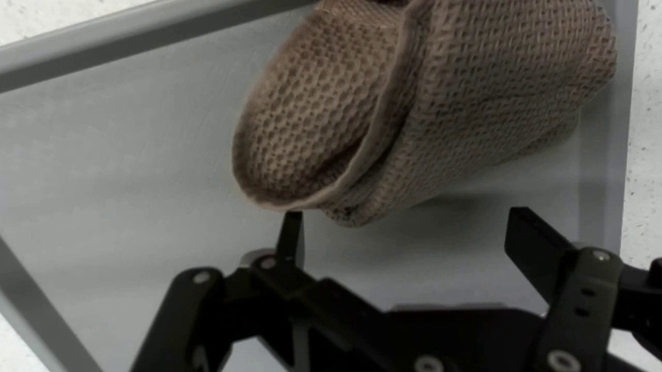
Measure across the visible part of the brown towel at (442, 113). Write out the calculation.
Physical size: about 15.9 cm
Endpoints: (243, 113), (577, 113)
Size in the image = 577 - 243 = 334 px
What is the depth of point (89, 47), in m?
0.187
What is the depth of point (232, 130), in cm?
22.4
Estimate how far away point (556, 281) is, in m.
0.123
